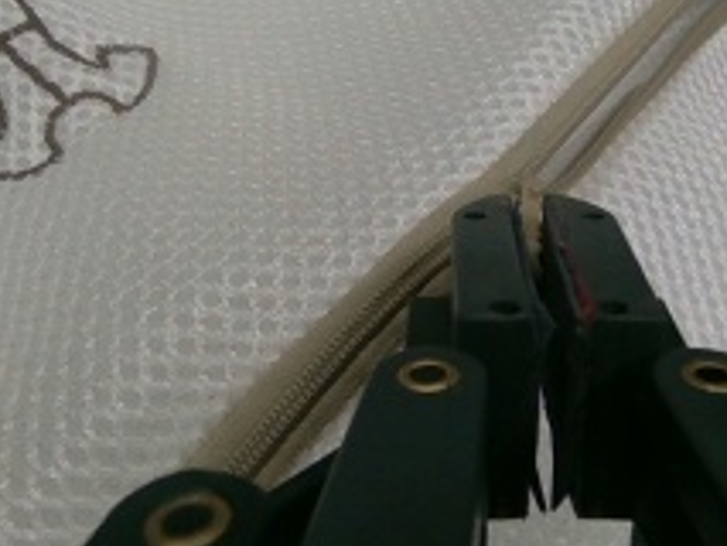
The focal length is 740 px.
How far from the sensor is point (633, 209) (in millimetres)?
160

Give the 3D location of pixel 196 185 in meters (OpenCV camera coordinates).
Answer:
(-0.035, -0.019, 0.164)

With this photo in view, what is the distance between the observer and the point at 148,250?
5.74 inches

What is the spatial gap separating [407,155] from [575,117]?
42 millimetres

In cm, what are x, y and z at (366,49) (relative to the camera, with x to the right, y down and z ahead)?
(0.1, -5.6, 18.4)

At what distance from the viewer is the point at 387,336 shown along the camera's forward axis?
126 mm

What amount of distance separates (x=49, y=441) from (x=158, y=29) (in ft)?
0.376

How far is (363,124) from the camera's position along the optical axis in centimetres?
16.7

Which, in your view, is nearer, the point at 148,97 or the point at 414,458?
the point at 414,458

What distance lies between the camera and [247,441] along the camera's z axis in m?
0.112

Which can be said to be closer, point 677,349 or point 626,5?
point 677,349

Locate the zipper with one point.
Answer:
(619, 107)

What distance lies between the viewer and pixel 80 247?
15.2cm

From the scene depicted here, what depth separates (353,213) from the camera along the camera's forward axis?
0.143 meters

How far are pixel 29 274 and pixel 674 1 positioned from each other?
16.4 centimetres

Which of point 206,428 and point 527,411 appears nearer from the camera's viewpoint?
point 527,411

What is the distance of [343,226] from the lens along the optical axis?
0.140 metres
